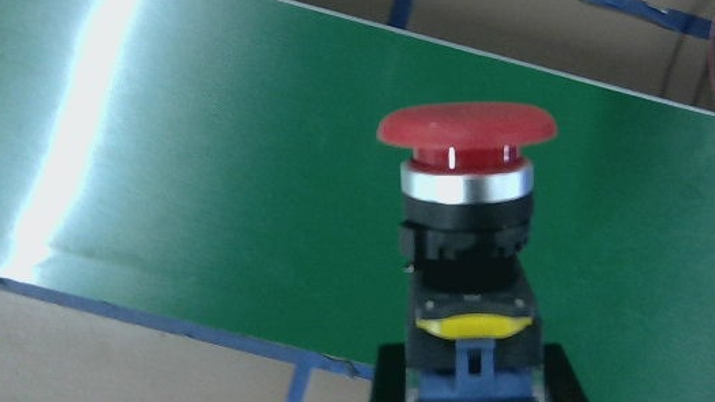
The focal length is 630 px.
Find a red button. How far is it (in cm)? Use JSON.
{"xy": [471, 136], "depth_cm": 13.7}
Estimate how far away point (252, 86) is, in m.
0.27
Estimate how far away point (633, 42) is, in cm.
33.1
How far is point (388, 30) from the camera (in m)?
0.26
